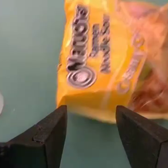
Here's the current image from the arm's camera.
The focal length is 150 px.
In the real scene, the packet at (123, 61) and pixel (2, 85) are separated by 12.4 centimeters, point to point.
In the real scene, pixel (71, 78) and pixel (4, 106) are separated by 8.5 centimeters, point to point.
In the real scene, pixel (124, 25) and pixel (46, 64) are separated by 8.9 centimeters, point to point.
In the real scene, pixel (15, 27) and pixel (145, 141) are separated by 19.3 centimeters, point to point.
